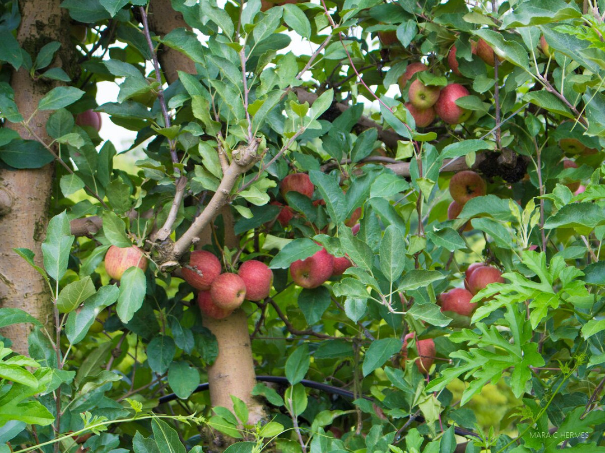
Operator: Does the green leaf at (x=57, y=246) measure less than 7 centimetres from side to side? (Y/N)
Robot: Y.
